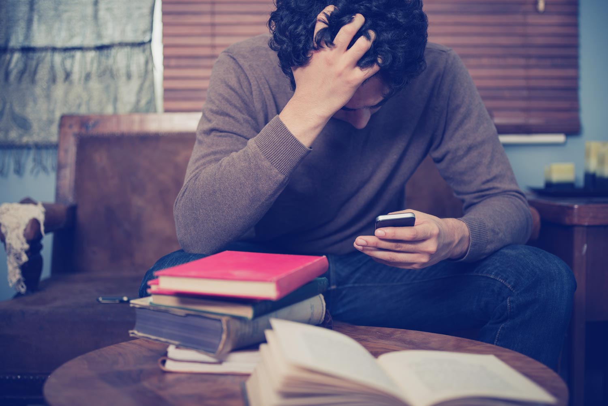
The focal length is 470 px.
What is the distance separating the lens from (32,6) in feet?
5.88

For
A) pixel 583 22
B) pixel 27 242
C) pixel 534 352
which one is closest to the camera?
pixel 534 352

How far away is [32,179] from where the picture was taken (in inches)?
73.3

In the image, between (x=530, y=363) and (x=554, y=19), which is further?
(x=554, y=19)

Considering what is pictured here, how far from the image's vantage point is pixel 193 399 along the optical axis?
48 centimetres

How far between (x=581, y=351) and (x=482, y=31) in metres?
1.22

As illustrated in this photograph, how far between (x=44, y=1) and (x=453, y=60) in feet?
5.10

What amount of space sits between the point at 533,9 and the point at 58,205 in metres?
1.87

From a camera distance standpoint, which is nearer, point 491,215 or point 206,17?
point 491,215

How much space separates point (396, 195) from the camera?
1.23m

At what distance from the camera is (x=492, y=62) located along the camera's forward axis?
1839 mm

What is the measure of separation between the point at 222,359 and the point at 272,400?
0.43ft

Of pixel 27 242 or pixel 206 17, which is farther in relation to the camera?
pixel 206 17

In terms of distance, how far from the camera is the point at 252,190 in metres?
0.81

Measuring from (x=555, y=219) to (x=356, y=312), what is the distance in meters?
0.70

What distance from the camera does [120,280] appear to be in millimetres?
1409

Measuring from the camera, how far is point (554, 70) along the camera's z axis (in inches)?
72.5

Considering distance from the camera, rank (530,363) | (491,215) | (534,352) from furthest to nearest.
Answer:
(491,215) → (534,352) → (530,363)

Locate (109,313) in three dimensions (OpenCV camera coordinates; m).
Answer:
(-0.46, 0.26, 1.11)

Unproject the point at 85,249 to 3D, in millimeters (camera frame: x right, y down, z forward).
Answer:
(-737, 157, 1582)

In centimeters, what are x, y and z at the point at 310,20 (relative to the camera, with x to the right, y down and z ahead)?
(1, -34, 87)

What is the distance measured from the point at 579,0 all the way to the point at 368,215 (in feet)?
4.62

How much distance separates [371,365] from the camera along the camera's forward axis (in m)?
0.47
